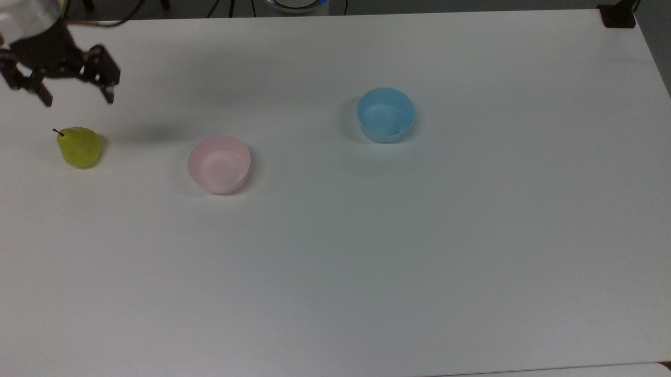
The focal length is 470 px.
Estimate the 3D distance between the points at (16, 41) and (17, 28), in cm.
3.6
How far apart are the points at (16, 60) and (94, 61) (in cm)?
10.3
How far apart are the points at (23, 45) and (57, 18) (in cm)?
5.4
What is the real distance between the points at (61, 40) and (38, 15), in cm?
5.4
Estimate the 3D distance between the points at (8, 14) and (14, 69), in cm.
15.5
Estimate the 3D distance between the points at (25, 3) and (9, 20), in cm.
2.6
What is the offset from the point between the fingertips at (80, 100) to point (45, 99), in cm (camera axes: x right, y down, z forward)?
-4.0, 0.3, -2.4
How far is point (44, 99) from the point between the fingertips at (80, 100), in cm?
4.8
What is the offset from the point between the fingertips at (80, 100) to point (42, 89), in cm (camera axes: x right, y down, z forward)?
-4.1, -1.0, -2.9
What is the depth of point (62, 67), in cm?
63.8
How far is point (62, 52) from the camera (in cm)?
60.9
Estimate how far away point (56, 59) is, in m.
0.609
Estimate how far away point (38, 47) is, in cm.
58.2
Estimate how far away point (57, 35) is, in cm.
59.3
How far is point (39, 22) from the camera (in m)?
0.554
